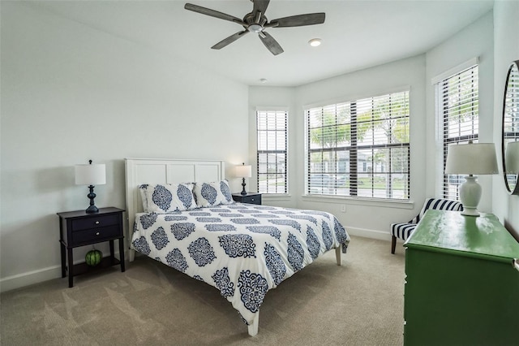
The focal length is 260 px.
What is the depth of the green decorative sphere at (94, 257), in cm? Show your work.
Edge pixels: (84, 257), (102, 257)
Real span ~ 20.3 cm
Apparent span = 102 - 84 = 18 px
Distance = focal length * real span / apparent span = 260 * 20.3 / 18 = 293.2 cm
